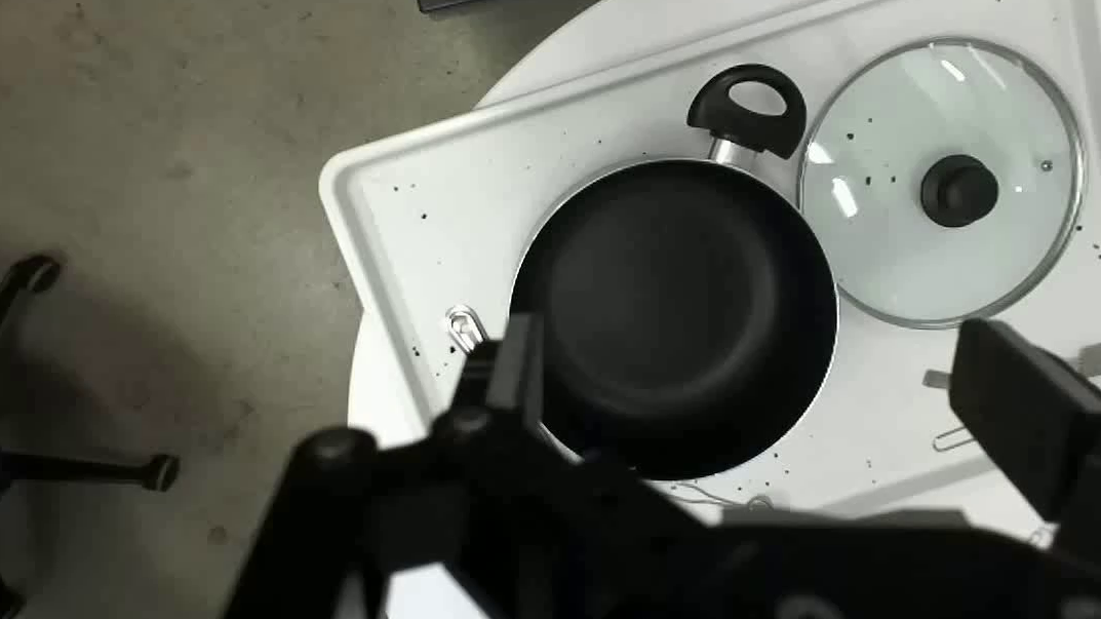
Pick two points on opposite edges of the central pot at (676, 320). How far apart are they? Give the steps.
Physical size ~ 25.0 cm
Edge pixels: (511, 306), (824, 254)
Size in the image = sqrt((824 - 511)**2 + (306 - 254)**2) = 317 px
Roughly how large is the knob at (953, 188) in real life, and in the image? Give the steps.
Physical size ~ 5.9 cm
Edge pixels: (932, 167), (982, 217)
Size in the image = sqrt((982 - 932)**2 + (217 - 167)**2) = 71 px
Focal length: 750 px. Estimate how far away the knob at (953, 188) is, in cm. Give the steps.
Distance = focal length * physical size / size in the image = 750 * 5.9 / 71 = 62.3 cm
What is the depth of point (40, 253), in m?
1.39
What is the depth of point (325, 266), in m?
1.42
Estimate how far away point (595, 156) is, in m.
0.65
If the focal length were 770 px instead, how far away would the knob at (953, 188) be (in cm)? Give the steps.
Distance = focal length * physical size / size in the image = 770 * 5.9 / 71 = 64.0 cm
